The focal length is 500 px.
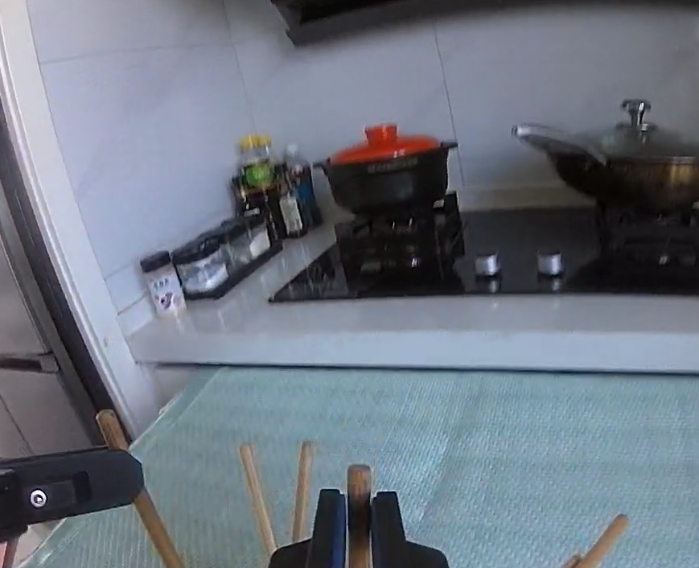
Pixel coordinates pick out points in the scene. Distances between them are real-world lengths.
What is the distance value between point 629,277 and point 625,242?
9.2 cm

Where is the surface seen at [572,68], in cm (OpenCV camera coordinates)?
(44.7, -46.2, 87.9)

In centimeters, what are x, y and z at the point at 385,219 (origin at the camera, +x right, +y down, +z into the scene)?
(6.1, -11.1, 83.9)

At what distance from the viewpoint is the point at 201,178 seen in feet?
3.306

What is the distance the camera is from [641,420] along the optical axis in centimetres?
42.1

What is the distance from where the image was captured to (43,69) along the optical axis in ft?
2.099

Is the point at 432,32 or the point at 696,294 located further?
the point at 432,32

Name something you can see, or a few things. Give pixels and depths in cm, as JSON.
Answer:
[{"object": "mat-covered tabletop", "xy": [603, 460], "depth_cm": 39.0}]

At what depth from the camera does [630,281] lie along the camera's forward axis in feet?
1.906

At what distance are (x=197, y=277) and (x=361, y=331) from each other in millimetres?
377

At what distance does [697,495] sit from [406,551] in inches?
15.34

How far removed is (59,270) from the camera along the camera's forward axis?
694 millimetres

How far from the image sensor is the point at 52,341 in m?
0.780

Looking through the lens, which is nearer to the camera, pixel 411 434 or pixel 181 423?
pixel 411 434

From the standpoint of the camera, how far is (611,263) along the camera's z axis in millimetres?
640

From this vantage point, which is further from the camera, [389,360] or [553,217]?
[553,217]

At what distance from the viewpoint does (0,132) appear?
0.616 meters

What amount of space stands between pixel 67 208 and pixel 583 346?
75.5cm
